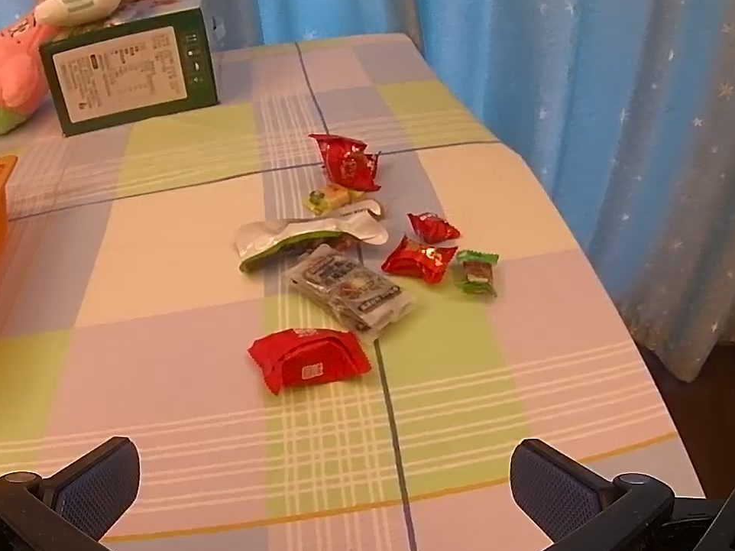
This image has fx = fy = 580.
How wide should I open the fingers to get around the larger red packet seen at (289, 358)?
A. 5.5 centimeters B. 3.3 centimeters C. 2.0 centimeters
B

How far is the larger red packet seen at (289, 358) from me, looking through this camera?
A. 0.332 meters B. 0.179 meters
A

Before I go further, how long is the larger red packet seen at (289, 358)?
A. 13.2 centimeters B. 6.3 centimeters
B

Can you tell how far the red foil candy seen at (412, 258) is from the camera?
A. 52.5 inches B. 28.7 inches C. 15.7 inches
C

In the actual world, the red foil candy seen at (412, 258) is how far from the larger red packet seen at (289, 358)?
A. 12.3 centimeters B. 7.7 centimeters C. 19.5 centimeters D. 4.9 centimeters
A

